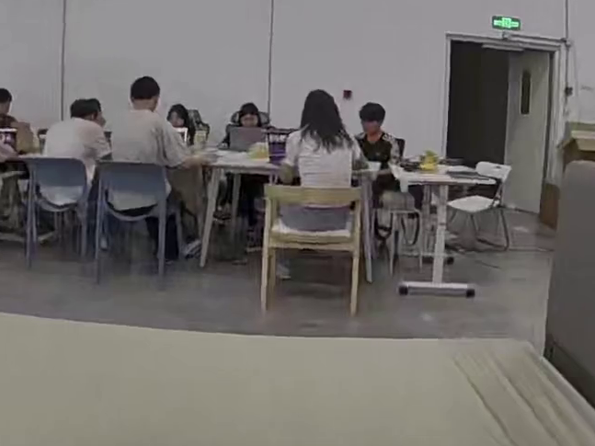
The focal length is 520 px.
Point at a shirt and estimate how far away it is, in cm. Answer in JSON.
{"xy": [142, 138], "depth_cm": 310.6}
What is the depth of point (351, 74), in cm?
583.6
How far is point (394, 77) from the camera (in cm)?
584.4
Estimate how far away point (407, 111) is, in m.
5.903
